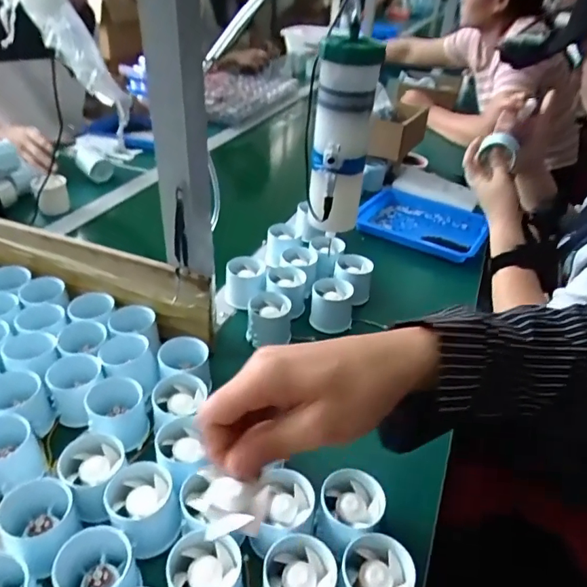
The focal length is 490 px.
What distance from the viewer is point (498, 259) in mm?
691

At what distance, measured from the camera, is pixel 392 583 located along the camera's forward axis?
1.188ft

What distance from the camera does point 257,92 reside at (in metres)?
1.69

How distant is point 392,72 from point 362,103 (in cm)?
149.0

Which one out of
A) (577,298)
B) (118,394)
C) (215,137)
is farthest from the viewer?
(215,137)

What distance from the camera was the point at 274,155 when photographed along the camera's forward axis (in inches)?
85.53

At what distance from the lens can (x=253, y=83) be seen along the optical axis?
5.513ft

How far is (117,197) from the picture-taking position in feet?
3.02

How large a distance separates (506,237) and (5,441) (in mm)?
652

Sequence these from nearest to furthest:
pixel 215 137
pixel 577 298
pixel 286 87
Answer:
pixel 577 298
pixel 215 137
pixel 286 87

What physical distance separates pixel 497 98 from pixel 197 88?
1.17 m

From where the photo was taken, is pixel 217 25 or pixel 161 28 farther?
pixel 217 25

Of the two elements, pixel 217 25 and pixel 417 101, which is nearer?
pixel 417 101

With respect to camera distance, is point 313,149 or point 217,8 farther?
point 217,8

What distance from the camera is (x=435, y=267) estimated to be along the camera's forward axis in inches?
32.82

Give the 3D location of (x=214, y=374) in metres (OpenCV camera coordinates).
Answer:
(-0.096, 0.098, 0.594)

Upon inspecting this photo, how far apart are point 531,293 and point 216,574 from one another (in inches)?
22.49

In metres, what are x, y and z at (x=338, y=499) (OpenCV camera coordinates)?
(0.037, 0.170, 0.407)

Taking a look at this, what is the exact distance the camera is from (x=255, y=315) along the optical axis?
0.59 meters

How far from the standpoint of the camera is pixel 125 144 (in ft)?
3.79

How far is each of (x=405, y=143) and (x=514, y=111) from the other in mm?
259

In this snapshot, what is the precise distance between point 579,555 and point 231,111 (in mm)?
1295

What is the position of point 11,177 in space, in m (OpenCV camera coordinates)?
(-0.502, -0.207, 0.878)
